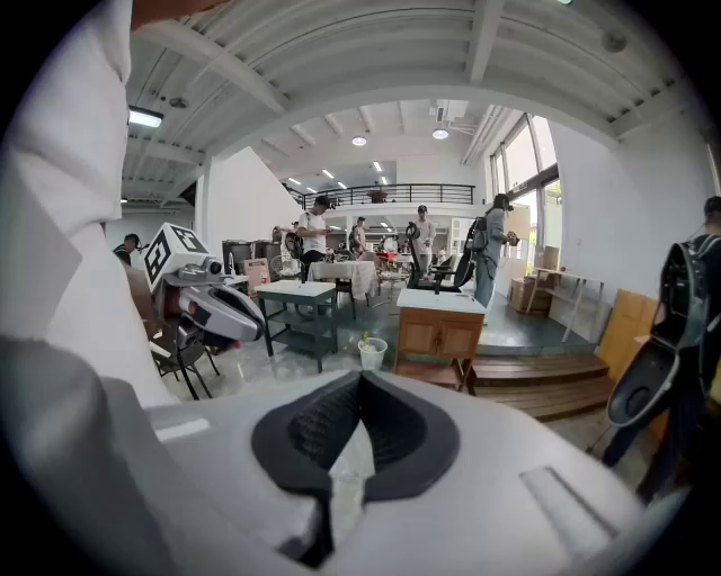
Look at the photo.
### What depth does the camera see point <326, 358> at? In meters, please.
1.737 m

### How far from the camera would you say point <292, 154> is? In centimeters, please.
673.1 cm

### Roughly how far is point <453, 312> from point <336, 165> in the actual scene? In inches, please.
318.1 in

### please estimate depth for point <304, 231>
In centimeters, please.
189.9 cm

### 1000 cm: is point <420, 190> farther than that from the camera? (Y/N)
N

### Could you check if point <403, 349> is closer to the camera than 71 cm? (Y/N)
N

